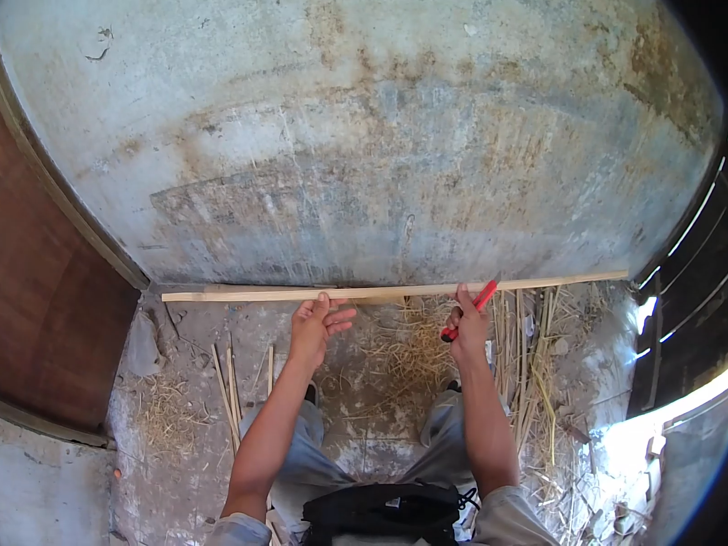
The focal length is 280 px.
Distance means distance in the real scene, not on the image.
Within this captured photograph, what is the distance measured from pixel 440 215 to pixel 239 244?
2.234 feet

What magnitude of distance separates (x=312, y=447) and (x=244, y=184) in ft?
2.238

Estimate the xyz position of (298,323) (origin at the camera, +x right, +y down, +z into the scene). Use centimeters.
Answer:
(-10.7, 8.4, 45.5)

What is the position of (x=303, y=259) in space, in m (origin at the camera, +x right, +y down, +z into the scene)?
(-0.218, -0.050, 1.009)

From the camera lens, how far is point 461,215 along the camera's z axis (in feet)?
2.672

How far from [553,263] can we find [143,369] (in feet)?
5.912

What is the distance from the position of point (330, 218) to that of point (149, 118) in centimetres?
61.6

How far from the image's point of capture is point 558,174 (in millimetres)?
653

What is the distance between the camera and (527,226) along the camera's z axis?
32.78 inches

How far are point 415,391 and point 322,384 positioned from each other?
1.073ft

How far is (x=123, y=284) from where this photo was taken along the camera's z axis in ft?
3.181

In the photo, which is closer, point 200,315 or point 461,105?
point 461,105

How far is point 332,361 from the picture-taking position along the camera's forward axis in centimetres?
96.3

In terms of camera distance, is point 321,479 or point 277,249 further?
point 277,249

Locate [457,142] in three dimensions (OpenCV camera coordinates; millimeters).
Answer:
(239, -318, 615)

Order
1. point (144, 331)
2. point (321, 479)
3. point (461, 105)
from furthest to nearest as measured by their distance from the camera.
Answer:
point (144, 331) → point (461, 105) → point (321, 479)

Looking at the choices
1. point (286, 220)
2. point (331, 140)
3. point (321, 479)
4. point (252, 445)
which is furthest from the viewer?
point (286, 220)

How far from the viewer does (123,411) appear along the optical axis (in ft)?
2.558

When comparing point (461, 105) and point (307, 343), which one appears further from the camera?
point (461, 105)

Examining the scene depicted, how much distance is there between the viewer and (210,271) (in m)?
1.058

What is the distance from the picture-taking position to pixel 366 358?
96.6 cm

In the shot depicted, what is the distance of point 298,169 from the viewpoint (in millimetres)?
690

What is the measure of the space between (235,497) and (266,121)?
0.755m
